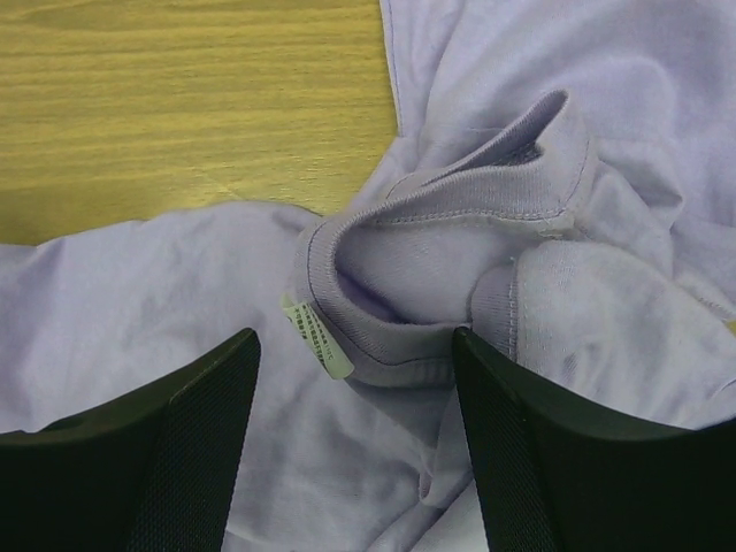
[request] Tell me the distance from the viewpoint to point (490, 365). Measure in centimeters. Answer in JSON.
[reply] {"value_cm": 10.9}
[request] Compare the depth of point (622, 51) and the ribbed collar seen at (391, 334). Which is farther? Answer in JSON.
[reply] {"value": "point (622, 51)"}
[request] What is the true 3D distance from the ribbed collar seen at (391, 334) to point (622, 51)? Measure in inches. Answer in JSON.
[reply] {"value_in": 5.4}
